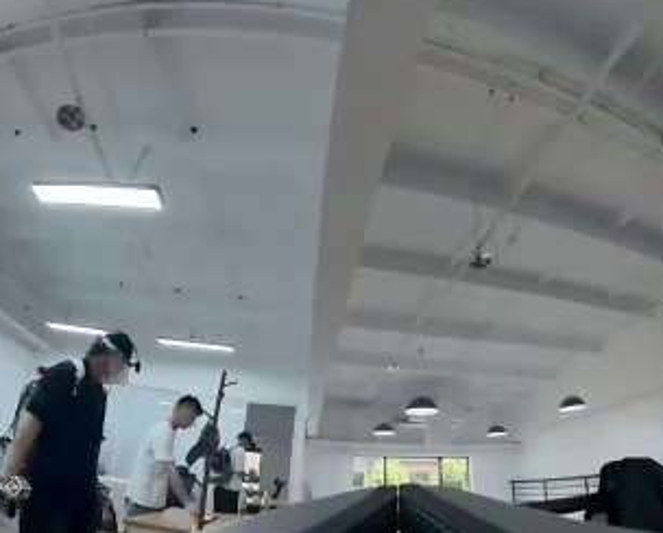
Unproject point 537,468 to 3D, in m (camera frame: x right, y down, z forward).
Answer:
(4.044, 3.977, 4.914)

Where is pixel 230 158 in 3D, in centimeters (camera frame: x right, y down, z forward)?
(-88.3, -94.0, 289.4)

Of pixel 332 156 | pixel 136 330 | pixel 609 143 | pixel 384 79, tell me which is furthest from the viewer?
pixel 136 330

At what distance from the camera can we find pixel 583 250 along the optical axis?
328.0 centimetres

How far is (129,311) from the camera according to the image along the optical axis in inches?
215.10

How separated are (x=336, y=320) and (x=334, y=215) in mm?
989

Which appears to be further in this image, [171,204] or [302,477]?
[302,477]

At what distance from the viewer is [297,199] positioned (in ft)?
10.59

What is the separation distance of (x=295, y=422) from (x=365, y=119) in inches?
206.35

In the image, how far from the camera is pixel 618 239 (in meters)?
2.78

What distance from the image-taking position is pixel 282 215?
342.0 cm

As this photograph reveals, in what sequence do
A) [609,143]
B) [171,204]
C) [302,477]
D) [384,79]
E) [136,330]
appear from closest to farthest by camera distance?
[384,79], [609,143], [171,204], [302,477], [136,330]

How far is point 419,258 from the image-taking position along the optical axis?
3.85 metres

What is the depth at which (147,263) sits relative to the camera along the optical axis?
14.085 ft

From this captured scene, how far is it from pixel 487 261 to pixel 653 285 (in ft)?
11.88

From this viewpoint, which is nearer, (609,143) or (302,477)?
(609,143)

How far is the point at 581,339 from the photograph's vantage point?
503.0cm

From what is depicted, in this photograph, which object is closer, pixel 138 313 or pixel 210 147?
pixel 210 147

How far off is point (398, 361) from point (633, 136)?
16.076ft

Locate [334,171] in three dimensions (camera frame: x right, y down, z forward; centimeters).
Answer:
(0.7, -33.8, 118.8)

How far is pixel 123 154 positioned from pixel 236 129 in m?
1.15

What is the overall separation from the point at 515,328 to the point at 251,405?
15.526ft

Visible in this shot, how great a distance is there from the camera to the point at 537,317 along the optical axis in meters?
4.57
